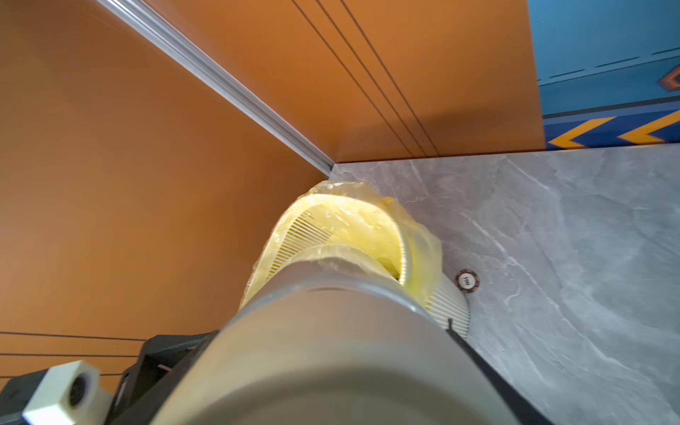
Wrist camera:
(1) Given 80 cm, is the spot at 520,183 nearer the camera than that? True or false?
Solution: True.
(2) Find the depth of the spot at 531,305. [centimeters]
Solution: Approx. 37.6 cm.
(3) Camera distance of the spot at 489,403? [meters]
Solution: Approx. 0.069 m.
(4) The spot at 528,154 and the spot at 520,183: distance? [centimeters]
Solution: Approx. 5.9 cm.
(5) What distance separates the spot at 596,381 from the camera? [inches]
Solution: Approx. 12.1 in.
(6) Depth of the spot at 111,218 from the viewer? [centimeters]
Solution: Approx. 52.3 cm.
